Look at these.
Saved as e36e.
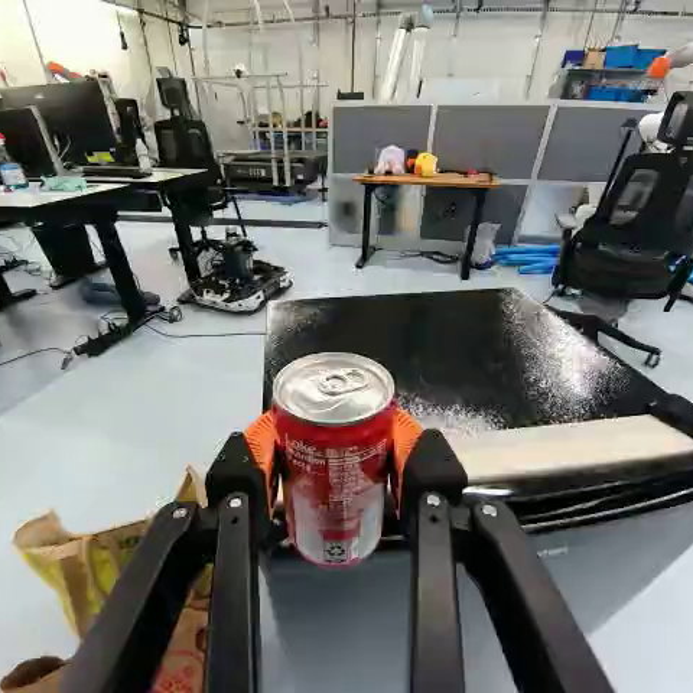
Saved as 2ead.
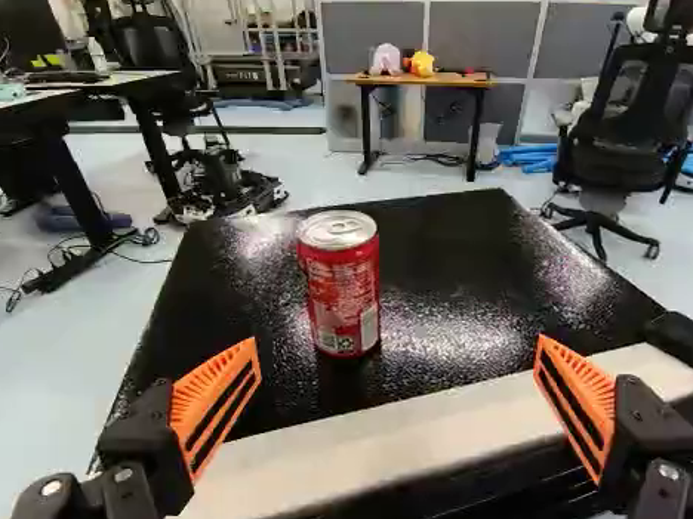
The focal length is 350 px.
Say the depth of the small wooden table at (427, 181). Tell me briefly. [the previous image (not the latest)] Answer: Roughly 243 centimetres from the viewpoint.
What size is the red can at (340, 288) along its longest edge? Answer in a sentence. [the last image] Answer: That's around 11 centimetres.
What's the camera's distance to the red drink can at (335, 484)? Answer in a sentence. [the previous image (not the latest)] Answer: The depth is 16 centimetres.
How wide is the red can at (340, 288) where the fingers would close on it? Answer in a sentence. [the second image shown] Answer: That'd be about 5 centimetres.
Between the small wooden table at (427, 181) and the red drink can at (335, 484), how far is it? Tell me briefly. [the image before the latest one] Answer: Around 271 centimetres.
